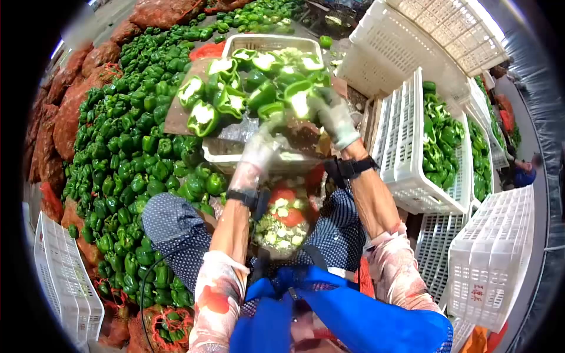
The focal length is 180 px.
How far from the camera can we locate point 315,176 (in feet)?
2.38

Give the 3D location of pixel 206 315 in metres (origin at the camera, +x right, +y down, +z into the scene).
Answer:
(-0.130, 0.188, 0.179)

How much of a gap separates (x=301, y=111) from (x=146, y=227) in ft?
1.27

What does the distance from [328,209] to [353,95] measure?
0.73m

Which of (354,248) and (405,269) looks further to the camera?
(354,248)

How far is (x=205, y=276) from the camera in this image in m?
0.24

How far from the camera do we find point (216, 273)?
9.64 inches

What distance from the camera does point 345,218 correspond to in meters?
0.49

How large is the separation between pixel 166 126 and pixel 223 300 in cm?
46.4

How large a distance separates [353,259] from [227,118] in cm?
49.5

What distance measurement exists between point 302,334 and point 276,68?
1.901 feet

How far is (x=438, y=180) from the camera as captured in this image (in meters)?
0.51

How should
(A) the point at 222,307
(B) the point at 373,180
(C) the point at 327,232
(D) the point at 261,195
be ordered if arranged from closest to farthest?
(A) the point at 222,307
(B) the point at 373,180
(D) the point at 261,195
(C) the point at 327,232

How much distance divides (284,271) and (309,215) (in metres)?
0.38

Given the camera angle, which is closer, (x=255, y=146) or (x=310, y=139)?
(x=255, y=146)

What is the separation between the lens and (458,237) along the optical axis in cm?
39.1

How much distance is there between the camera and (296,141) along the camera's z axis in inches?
17.92

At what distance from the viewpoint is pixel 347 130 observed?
0.978 ft

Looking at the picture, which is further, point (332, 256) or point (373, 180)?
point (332, 256)

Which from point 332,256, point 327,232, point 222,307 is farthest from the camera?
point 327,232

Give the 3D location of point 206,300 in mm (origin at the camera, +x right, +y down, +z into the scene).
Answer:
(-138, 178, 202)

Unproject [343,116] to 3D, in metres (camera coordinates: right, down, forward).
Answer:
(0.079, -0.116, 0.298)

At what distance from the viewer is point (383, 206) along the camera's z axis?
29.6 cm
